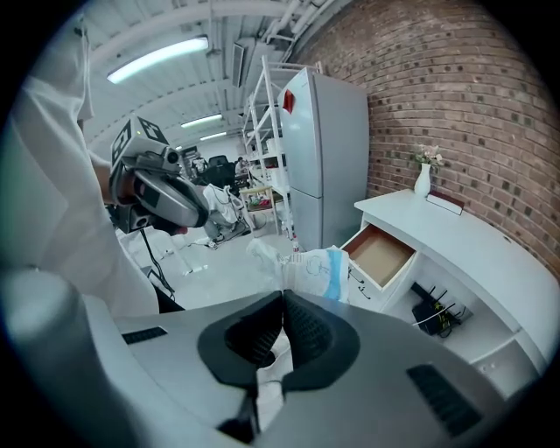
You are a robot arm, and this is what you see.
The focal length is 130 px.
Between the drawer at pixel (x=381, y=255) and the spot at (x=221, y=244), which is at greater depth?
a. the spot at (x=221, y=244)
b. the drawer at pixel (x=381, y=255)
a. the spot at (x=221, y=244)
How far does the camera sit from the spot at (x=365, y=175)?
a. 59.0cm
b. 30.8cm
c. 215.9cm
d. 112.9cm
d. 112.9cm
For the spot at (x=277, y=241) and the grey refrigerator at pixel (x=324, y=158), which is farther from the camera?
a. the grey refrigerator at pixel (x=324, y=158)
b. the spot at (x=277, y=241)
b. the spot at (x=277, y=241)
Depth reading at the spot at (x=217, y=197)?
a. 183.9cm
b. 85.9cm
a. 183.9cm
